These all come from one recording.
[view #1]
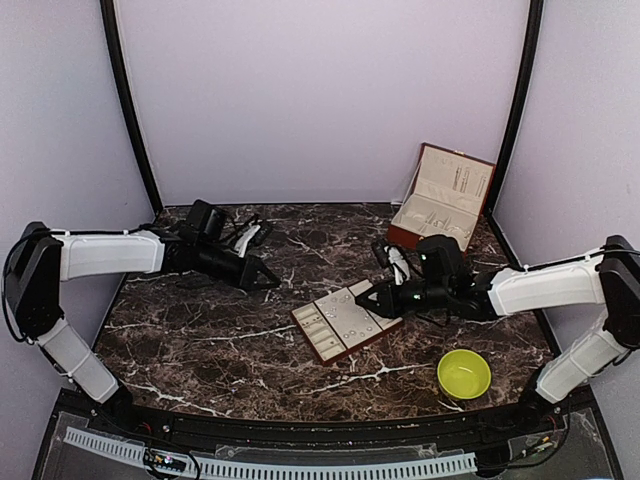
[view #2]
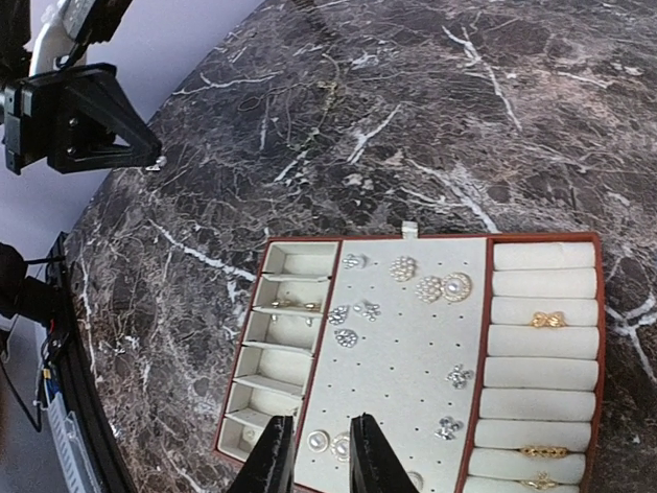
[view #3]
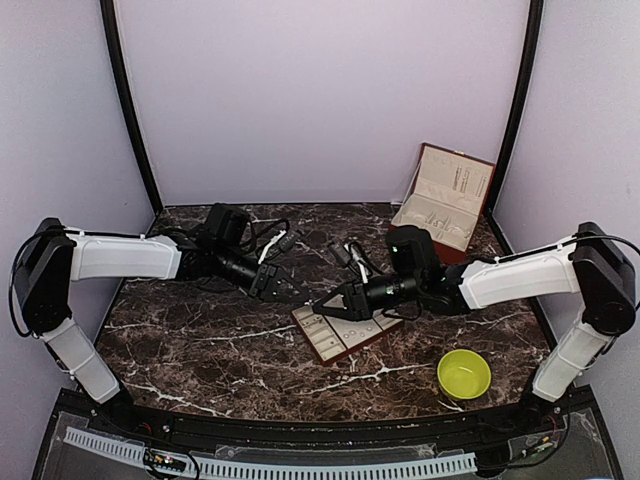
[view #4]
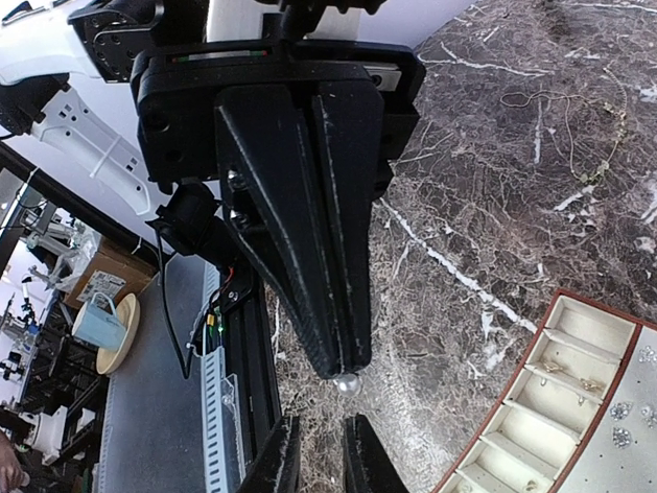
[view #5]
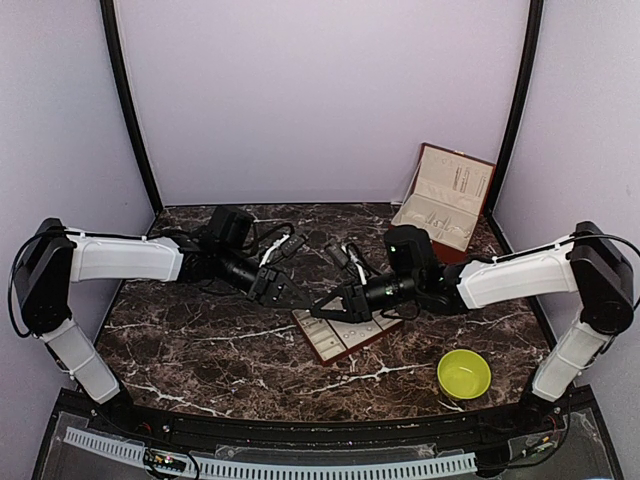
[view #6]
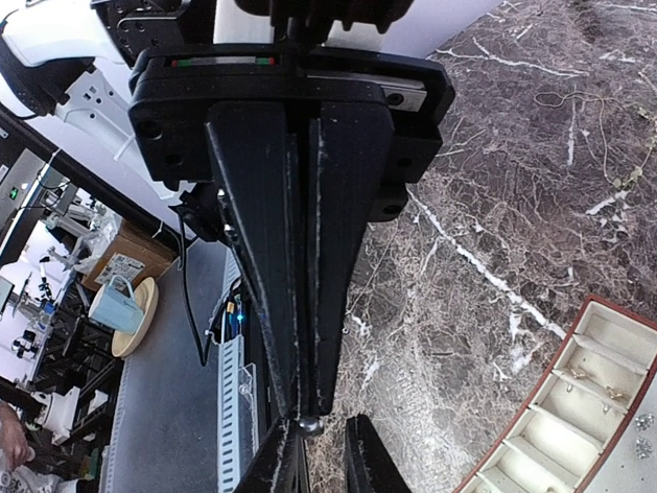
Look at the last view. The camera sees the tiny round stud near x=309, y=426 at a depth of 8.3 centimetres.
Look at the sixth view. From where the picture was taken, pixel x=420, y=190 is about 36.7 centimetres away.
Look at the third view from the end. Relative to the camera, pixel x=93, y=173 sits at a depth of 34.9 centimetres.
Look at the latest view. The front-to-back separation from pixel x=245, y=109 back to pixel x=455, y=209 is 23.7 centimetres.
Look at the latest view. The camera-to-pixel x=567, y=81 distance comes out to 29.6 centimetres.
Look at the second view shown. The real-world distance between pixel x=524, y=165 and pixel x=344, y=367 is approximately 17.2 centimetres.
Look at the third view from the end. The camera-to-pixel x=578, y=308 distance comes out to 18.4 centimetres.
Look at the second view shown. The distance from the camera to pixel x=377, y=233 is 24.2 centimetres.
